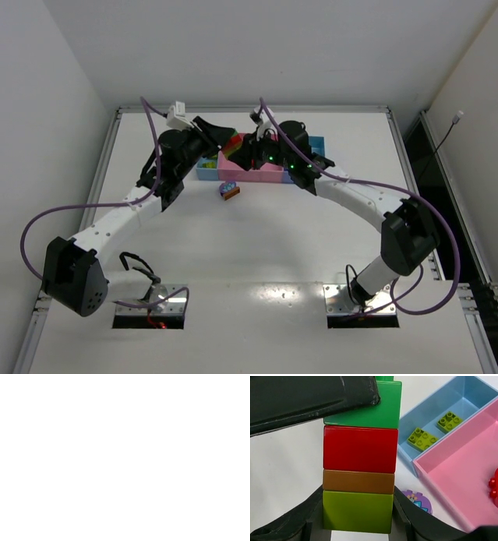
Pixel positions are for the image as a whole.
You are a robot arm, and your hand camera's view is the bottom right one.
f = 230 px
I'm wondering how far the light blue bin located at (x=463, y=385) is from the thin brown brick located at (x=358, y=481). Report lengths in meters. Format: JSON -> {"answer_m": 0.366}
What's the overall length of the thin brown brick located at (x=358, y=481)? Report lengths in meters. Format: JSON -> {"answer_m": 0.032}
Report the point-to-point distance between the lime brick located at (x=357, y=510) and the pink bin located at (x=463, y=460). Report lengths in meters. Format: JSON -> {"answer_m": 0.319}
